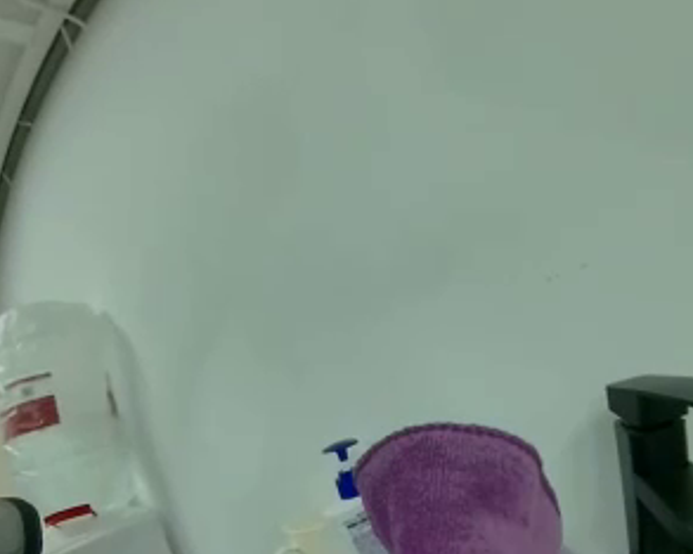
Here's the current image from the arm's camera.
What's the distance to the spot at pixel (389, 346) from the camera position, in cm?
37.8 centimetres from the camera.
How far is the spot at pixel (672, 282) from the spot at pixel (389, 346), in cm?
Approximately 28.2 centimetres.
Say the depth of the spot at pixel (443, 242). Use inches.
14.0 inches.
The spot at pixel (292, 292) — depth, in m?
The camera is 0.467 metres from the spot at pixel (292, 292).
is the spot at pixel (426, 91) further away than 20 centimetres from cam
yep
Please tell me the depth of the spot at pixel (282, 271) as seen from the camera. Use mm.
It's about 480 millimetres away.
